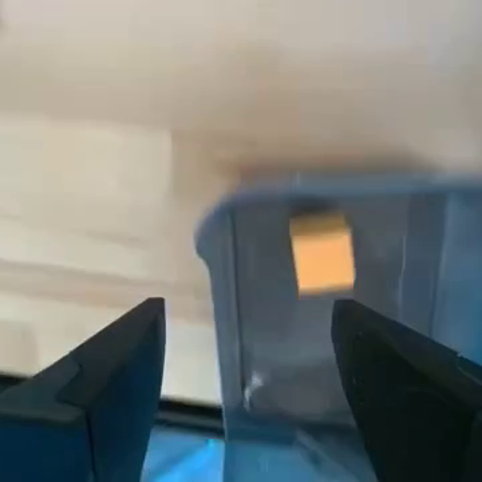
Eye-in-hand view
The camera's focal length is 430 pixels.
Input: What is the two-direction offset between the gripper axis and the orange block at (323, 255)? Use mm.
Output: right: 48, then down: 32
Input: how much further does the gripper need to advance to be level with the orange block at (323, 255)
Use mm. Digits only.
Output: 117
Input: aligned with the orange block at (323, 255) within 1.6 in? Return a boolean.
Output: false
